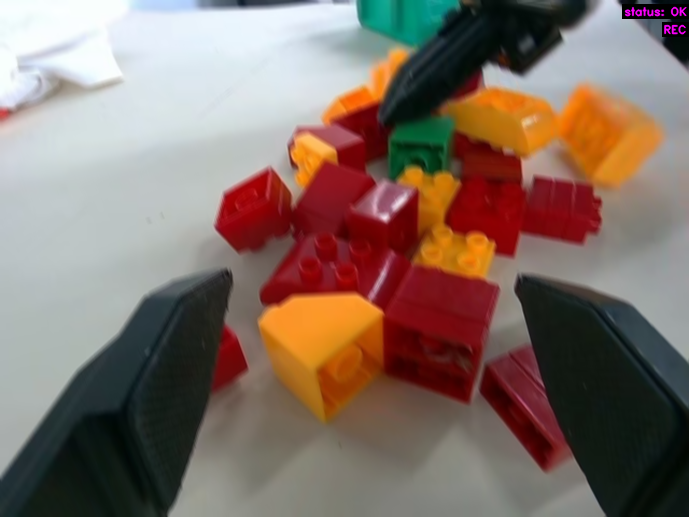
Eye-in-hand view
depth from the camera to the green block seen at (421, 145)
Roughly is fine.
9 inches.
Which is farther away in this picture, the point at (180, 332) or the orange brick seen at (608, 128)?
The orange brick seen at (608, 128).
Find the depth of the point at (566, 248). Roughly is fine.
8 inches.
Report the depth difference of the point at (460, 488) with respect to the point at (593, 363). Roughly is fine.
2 inches.
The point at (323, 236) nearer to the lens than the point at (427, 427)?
No.
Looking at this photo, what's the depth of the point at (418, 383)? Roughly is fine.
6 inches.
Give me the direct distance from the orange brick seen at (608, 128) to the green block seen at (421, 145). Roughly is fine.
4 inches.
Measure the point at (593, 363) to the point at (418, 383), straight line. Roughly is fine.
3 inches.
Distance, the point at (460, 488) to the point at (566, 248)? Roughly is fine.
5 inches.
